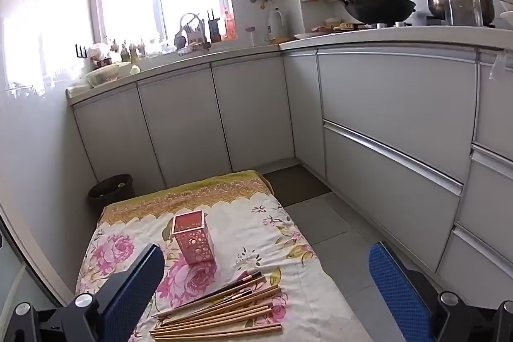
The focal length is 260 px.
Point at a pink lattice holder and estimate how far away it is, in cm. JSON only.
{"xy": [189, 231], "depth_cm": 52.8}
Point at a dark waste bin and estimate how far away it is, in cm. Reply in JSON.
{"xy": [97, 201], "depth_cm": 100.8}
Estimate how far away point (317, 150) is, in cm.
127.1
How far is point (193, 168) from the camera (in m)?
1.422
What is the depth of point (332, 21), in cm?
147.1
